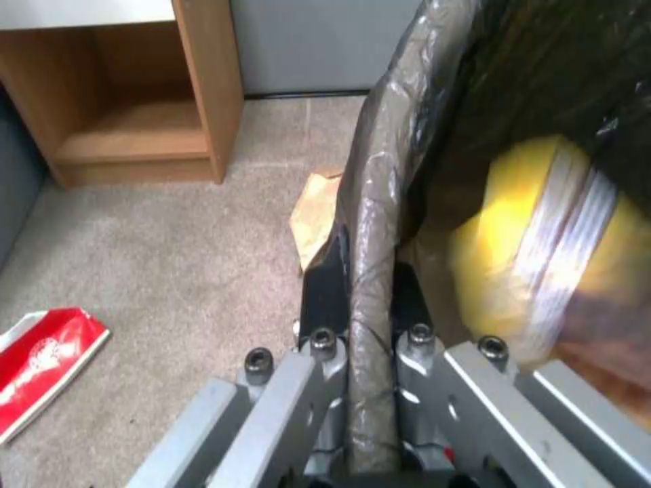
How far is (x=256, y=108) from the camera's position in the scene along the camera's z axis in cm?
98.0

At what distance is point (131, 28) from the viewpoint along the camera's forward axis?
89.5 cm

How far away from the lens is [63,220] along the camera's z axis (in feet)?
2.449

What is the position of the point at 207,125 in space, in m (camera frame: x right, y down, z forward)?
(-0.252, -0.200, 0.723)

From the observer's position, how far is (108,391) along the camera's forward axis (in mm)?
533

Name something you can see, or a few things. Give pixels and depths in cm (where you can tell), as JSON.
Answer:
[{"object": "trash bin", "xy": [379, 203]}, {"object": "carpet", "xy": [170, 257], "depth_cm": 67.8}, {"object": "grey wall panel", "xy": [305, 41], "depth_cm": 91.8}, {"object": "brown paper bag", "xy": [314, 217], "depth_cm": 65.2}, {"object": "blurred yellow snack wrapper", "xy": [536, 265]}]

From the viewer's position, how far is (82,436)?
1.628 ft

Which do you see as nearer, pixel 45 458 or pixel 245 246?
pixel 45 458

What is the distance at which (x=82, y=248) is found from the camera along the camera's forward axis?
701mm

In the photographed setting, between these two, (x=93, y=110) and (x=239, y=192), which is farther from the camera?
(x=93, y=110)

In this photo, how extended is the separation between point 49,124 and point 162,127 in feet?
0.784

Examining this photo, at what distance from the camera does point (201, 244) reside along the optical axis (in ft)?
2.282

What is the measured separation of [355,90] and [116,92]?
0.692 metres

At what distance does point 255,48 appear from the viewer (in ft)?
3.050

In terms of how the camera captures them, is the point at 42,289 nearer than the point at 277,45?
Yes

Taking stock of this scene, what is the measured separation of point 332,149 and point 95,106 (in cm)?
65.6

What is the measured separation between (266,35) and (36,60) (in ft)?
1.738

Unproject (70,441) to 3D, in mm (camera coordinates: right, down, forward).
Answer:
(-378, 219, 493)
